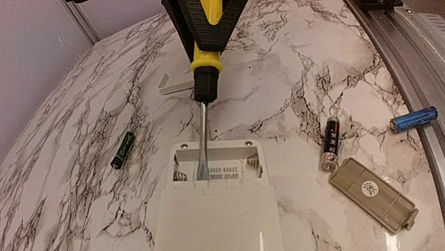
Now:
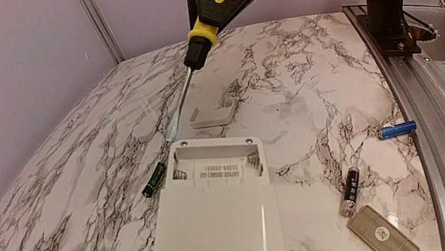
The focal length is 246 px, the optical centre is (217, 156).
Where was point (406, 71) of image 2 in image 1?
[388, 24]
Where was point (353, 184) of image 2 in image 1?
[333, 135]
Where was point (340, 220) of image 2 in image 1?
[321, 175]
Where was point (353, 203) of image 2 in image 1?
[334, 155]
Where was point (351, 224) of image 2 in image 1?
[334, 179]
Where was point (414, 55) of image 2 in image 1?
[396, 8]
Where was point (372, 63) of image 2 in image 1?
[351, 17]
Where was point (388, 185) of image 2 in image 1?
[373, 135]
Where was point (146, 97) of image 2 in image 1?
[118, 72]
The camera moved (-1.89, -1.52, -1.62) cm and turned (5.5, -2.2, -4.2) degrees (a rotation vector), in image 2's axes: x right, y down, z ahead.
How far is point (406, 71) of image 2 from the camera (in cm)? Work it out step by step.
In image 1: (388, 24)
Lens distortion: too large to triangulate
Depth: about 24.9 cm
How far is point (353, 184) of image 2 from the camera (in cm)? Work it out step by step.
In image 1: (333, 135)
Lens distortion: too large to triangulate
Depth: about 16.9 cm
